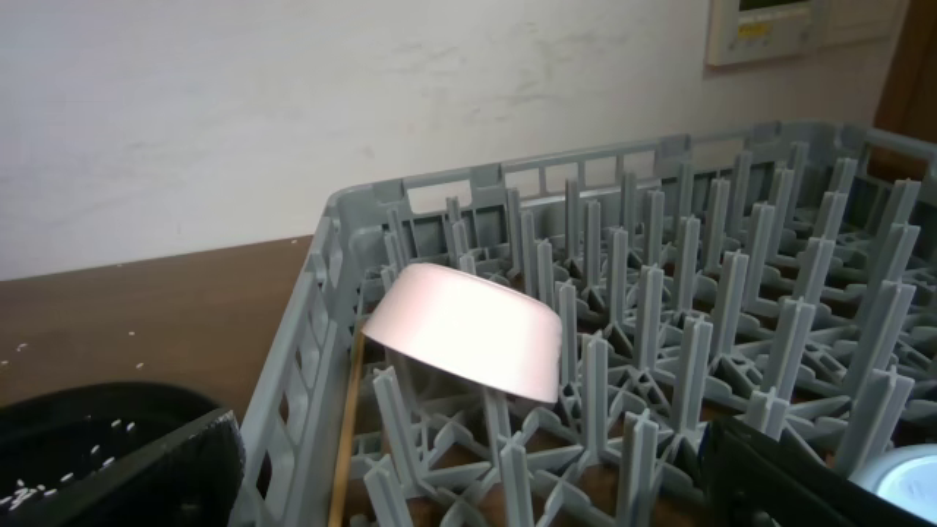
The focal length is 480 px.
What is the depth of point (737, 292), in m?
0.299
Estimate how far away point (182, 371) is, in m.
0.413
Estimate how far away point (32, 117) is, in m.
0.544
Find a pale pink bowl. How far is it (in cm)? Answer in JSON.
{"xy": [460, 322], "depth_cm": 23.6}
